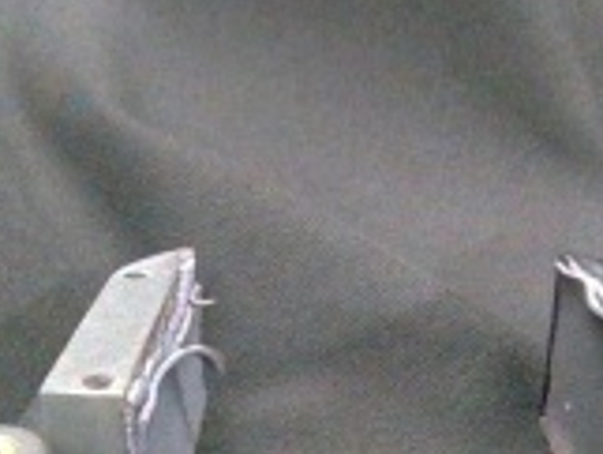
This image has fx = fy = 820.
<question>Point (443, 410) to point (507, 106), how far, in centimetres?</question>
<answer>~7.4 cm</answer>
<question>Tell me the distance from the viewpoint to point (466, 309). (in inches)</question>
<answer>~5.8 in</answer>
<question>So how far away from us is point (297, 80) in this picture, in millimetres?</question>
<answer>~182 mm</answer>
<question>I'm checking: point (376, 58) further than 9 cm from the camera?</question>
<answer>yes</answer>
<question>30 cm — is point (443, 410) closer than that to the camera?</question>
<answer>yes</answer>
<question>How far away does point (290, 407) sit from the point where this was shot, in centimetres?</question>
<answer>~13.9 cm</answer>
